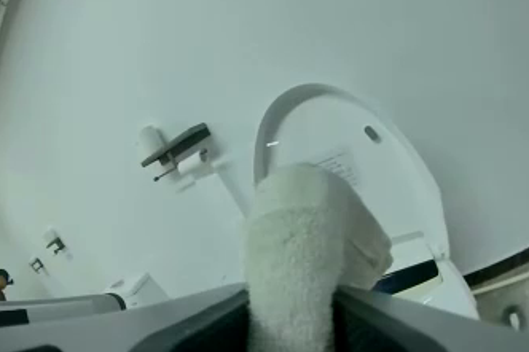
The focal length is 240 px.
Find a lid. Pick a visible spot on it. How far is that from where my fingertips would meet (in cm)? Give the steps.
Where the fingertips would meet: at (278, 281), depth ≈ 10.7 cm
Lid: at (316, 123), depth ≈ 59.3 cm
Forward = object depth - fingertip depth = 59.3 - 10.7 = 48.6 cm
Right of the fingertips ≈ 6.5 cm
Down from the fingertips ≈ -16.6 cm
Straight-line distance = √(forward² + right² + down²) = √(48.6² + 6.5² + (-16.6)²) = 51.8 cm
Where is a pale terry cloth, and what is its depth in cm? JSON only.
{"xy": [313, 238], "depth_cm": 9.2}
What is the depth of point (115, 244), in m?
1.220
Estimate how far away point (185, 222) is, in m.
0.998
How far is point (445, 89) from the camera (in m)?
0.622
